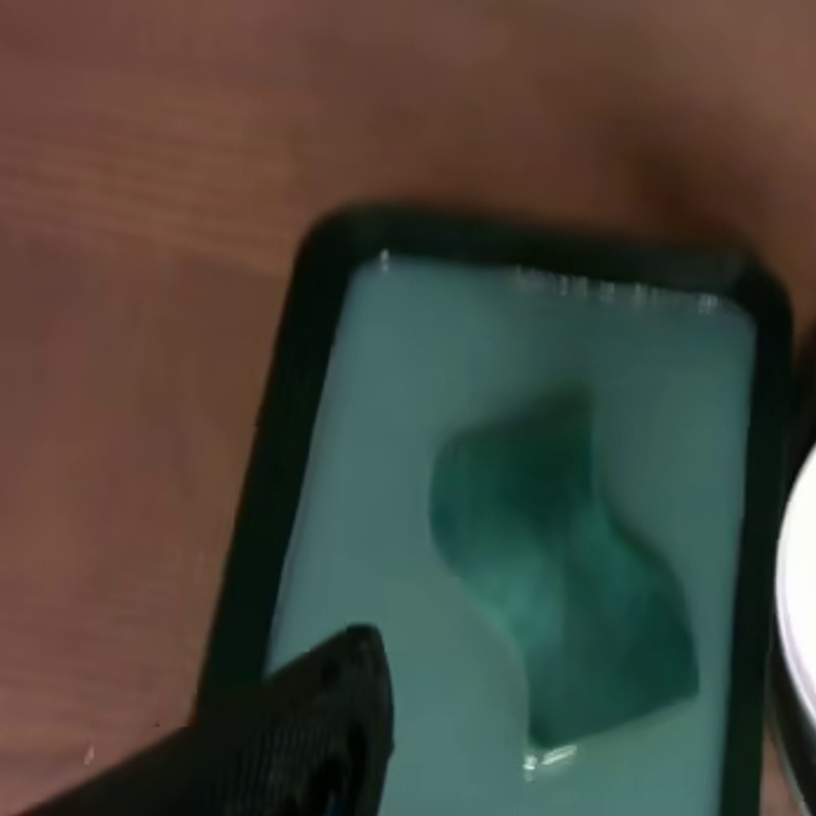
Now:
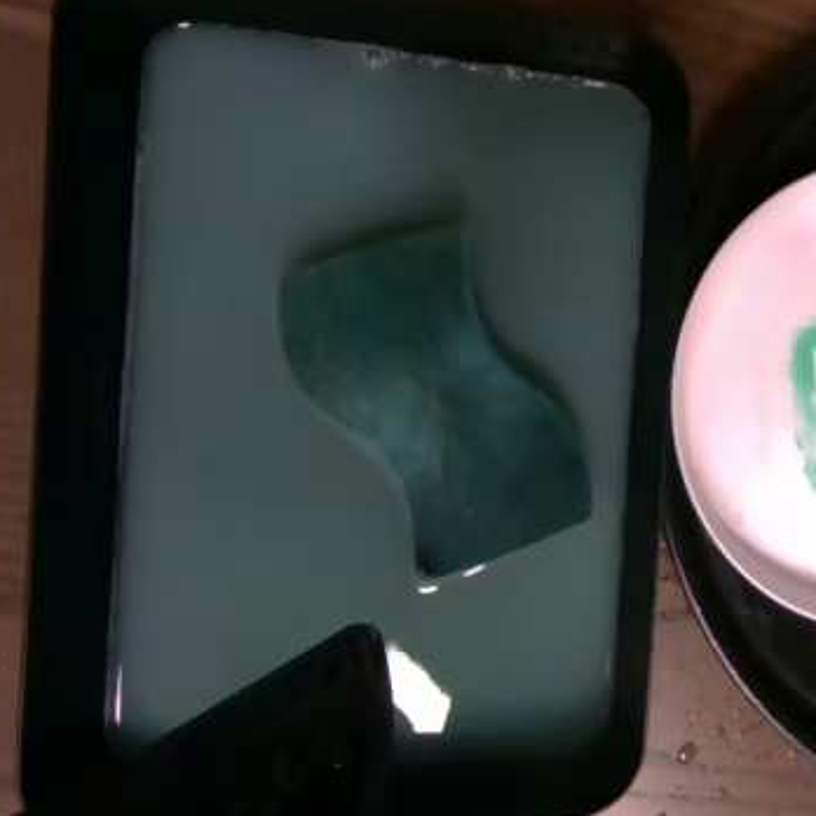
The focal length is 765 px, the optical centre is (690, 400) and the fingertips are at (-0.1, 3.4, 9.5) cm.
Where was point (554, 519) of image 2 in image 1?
[662, 693]
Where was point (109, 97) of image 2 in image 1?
[321, 310]
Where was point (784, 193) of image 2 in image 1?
out of view
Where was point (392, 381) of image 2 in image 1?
[523, 554]
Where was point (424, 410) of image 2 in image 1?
[549, 582]
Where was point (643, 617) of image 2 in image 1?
[749, 809]
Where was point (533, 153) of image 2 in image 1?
[654, 357]
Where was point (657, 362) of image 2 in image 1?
[761, 544]
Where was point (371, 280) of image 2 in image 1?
[513, 460]
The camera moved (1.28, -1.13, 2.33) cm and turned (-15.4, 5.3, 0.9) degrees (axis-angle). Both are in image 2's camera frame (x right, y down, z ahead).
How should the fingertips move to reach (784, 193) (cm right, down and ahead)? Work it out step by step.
Same point in image 1: out of view, so can't triangulate
Depth: about 28.9 cm
Right of the camera = (x - centre x) * depth / focal length = (784 - 690) * 28.9 / 765 = 3.6 cm
Down from the camera = (y - centre y) * depth / focal length = (193 - 400) * 28.9 / 765 = -7.8 cm
Offset = (right, down, depth) - fingertips = (3.6, -7.8, 28.9) - (-0.1, 3.4, 9.5) = (3.7, -11.2, 19.4) cm
Between the fingers? no
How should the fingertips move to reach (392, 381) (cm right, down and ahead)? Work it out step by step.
Same point in image 1: (523, 554)
Lens distortion: small
Corrected for the turn = (523, 554) rotated by (15.4, -5.3, -0.9) degrees = (451, 351)
Parallax in x = 451 - 392 = 59 px
Pixels from centre = 451 - 690 = -239 px
Depth = (focal length * move right - pixels from centre * move ahead) / parallax = (765 * 1.28 - (-239) * 2.33) / 59 = (979.2 - (-556.87)) / 59 = 1536.07 / 59 = 26.0 cm
Right of the camera = (x - centre x) * depth / focal length = (392 - 690) * 26.0 / 765 = -10.1 cm
Down from the camera = (y - centre y) * depth / focal length = (381 - 400) * 26.0 / 765 = -0.6 cm
Offset = (right, down, depth) - fingertips = (-10.1, -0.6, 26.0) - (-0.1, 3.4, 9.5) = (-10.0, -4.0, 16.5) cm
Between the fingers? no
